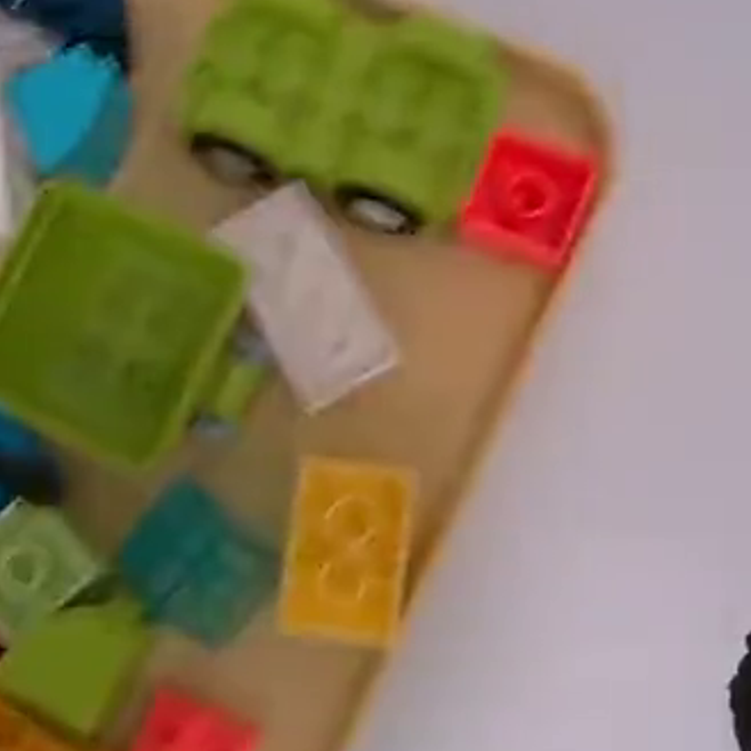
Operator: The small yellow block at (350, 548) narrower than 1.4 centimeters?
Robot: No.
Operator: Please say whether the red block at (533, 199) appears left or right of the small yellow block at (350, 548) in the photo.
Robot: Right.
Operator: Which vertical direction in the frame gets the red block at (533, 199) over to the small yellow block at (350, 548)?
Robot: Down.
Operator: Can you tell me if the red block at (533, 199) is narrow enough for a gripper that opens to 8 centimeters?
Robot: Yes.
